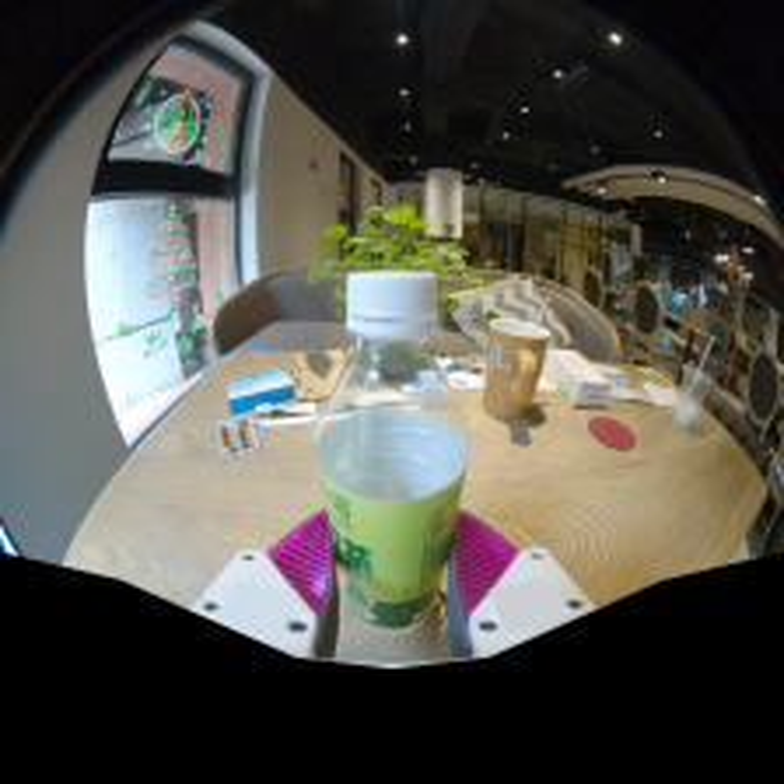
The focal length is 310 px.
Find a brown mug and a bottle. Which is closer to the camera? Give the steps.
Brown mug: at (516, 348), depth: about 36.7 cm
Bottle: at (393, 435), depth: about 8.6 cm
Compare the depths: 8.6 < 36.7
Closer to the camera: bottle
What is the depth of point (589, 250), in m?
5.112
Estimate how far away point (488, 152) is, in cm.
376.6
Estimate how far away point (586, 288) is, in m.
2.614
